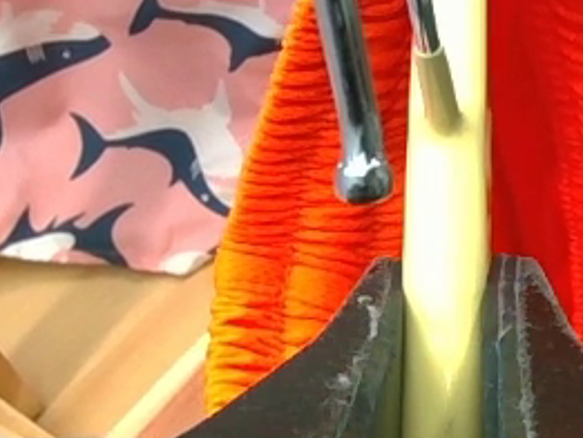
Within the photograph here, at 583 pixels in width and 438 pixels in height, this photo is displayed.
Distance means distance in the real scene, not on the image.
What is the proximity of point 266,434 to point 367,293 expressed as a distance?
0.144 ft

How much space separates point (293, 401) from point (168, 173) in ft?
1.94

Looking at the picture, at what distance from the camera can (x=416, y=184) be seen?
135mm

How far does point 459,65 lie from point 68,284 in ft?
1.88

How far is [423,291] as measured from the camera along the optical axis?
12.6 cm

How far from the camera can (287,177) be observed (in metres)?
0.18

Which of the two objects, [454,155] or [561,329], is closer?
[561,329]

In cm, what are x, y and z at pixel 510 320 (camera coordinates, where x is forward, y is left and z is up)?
(11.0, -2.5, -1.2)

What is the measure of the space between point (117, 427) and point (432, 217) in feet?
1.49

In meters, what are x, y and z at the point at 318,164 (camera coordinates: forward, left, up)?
(0.177, -0.005, 0.010)

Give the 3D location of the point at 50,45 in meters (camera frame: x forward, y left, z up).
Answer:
(0.682, 0.155, 0.116)

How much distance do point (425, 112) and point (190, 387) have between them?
0.43m

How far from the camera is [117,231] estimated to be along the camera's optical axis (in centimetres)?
67.0

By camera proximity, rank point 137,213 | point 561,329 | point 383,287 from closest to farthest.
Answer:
point 561,329 < point 383,287 < point 137,213

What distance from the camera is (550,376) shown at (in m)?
0.09

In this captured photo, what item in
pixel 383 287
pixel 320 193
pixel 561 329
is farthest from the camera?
pixel 320 193

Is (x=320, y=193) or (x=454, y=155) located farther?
(x=320, y=193)

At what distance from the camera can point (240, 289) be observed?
7.35 inches

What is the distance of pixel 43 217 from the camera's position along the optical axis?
27.07 inches

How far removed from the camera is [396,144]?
0.16 m

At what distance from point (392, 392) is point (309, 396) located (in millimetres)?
18

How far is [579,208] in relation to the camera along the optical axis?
0.634 feet

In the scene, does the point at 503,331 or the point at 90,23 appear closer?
the point at 503,331
